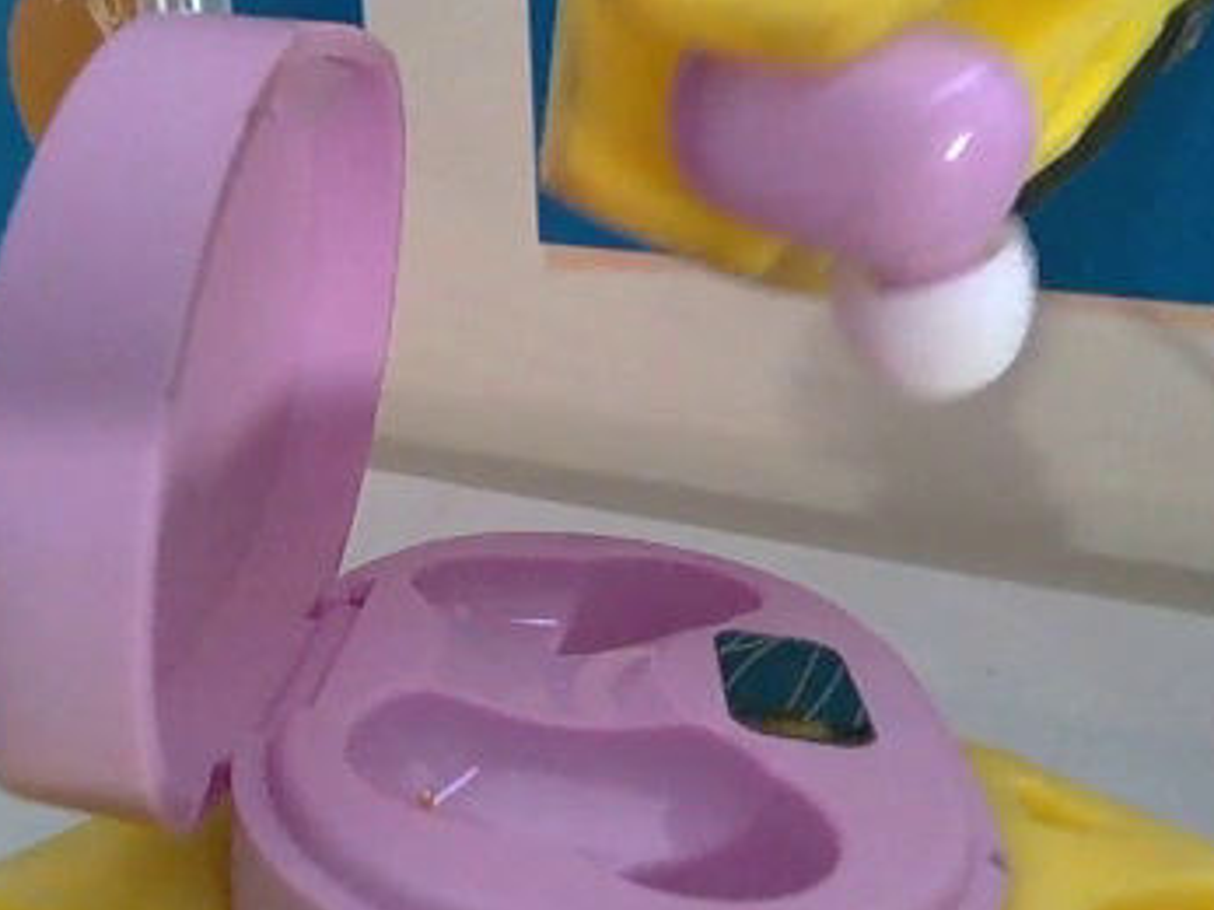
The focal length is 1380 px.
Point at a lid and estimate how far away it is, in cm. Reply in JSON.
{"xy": [117, 589], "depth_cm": 6.6}
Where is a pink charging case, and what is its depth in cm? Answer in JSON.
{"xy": [607, 747], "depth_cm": 7.9}
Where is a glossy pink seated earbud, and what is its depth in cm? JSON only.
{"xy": [886, 162], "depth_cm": 7.4}
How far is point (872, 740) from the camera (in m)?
0.081
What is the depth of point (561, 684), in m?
0.085
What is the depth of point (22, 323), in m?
0.066
